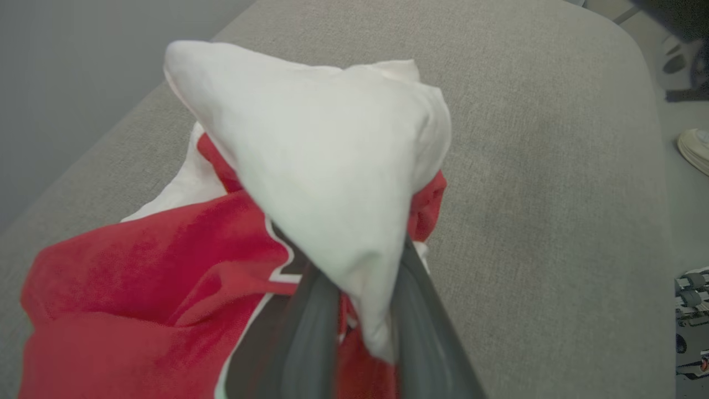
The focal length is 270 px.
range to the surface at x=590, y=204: 219 millimeters.
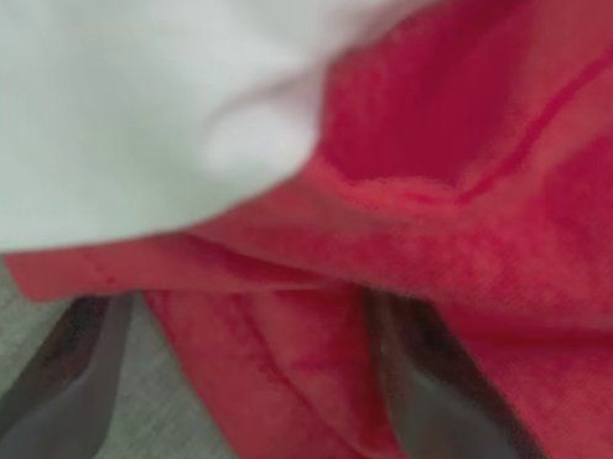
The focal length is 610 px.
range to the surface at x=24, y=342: 83 millimeters.
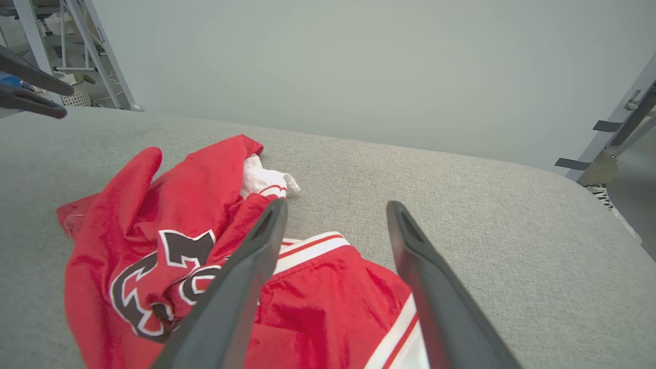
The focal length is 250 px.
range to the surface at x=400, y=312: 178 millimeters.
